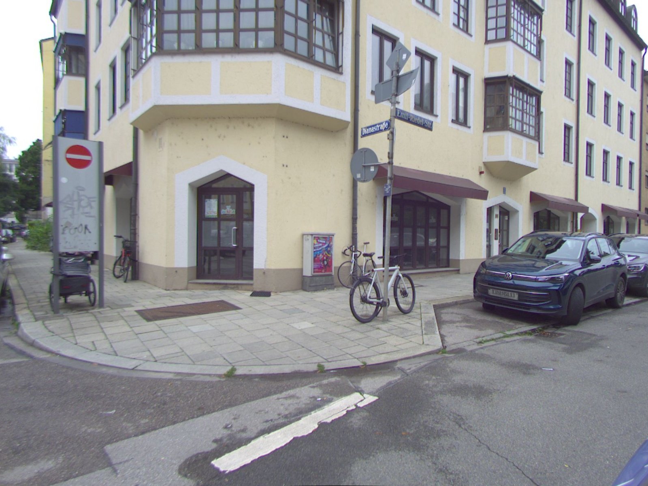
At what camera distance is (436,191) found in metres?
11.6

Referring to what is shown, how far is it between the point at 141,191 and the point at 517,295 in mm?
9572

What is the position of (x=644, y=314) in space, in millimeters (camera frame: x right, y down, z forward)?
(6391, 1364, 7795)

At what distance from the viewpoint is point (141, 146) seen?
1108 cm

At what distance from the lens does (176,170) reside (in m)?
9.38

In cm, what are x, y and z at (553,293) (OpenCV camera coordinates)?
(398, 83, 682)

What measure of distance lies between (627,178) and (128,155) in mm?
29464

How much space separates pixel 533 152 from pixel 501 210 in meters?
2.49

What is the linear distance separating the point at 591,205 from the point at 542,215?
3209 mm

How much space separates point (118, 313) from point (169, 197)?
325 cm

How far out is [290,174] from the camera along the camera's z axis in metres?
9.35

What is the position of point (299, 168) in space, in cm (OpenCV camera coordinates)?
(-58, -169, 953)

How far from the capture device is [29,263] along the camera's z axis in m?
17.1

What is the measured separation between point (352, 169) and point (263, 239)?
115 inches

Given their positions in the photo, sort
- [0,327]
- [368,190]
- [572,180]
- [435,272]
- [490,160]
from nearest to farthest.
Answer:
[0,327], [368,190], [435,272], [490,160], [572,180]

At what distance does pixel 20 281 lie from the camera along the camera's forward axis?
1119 centimetres

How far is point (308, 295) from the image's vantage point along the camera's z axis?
29.1ft

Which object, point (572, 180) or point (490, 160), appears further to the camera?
point (572, 180)

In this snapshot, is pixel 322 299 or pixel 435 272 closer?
pixel 322 299

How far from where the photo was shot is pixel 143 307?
24.4ft

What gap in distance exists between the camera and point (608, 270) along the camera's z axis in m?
8.08

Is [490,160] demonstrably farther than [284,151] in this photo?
Yes

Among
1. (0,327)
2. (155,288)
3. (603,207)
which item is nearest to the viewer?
(0,327)
